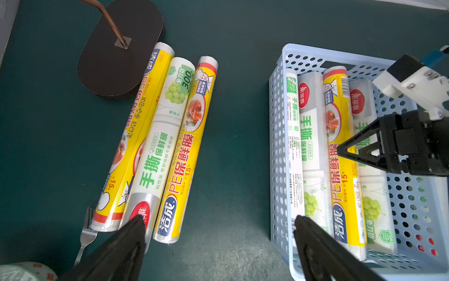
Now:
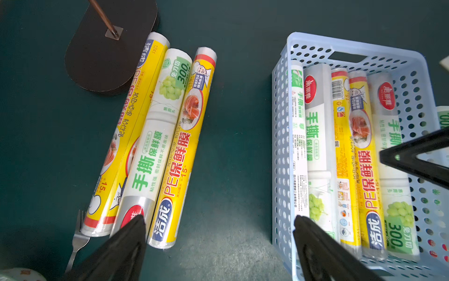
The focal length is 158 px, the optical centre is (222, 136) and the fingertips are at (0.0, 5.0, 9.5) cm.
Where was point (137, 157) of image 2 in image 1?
[144, 157]
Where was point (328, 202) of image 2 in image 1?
[322, 199]
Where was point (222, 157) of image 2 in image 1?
[223, 157]
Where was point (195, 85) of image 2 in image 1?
[198, 91]
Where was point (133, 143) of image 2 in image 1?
[141, 143]
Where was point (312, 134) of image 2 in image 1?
[306, 136]
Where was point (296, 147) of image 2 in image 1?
[291, 148]
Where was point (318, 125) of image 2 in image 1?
[311, 128]
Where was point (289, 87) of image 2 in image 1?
[284, 93]
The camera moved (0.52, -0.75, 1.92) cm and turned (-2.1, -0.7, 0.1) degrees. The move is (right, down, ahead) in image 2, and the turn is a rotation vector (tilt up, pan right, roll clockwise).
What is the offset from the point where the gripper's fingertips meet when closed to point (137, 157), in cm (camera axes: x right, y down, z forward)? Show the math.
In image 1: (144, 157)
Lens distortion: small, but non-square pixels can throw off triangulation
Depth ~ 22.9 cm
Right of the camera ~ -12.2 cm
Down from the camera ~ 2.9 cm
Offset = (right, down, depth) - fingertips = (-12.2, 2.9, 22.9) - (0.0, 5.0, 9.5) = (-12.2, -2.1, 13.4) cm
Is that point where the fingertips would close? no
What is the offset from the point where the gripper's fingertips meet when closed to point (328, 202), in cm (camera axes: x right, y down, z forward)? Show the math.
In image 1: (322, 199)
Lens distortion: small
Without the rotation = (322, 199) rotated by (2.1, 0.7, -0.1) degrees = (323, 193)
Shift in y = 193 - 202 = -9 px, too small to triangulate
Depth ~ 24.2 cm
Right of the camera ~ 16.4 cm
Down from the camera ~ 9.5 cm
Offset = (right, down, depth) - fingertips = (16.4, 9.5, 24.2) - (0.0, 5.0, 9.5) = (16.4, 4.5, 14.7) cm
Is that point where the fingertips would close? no
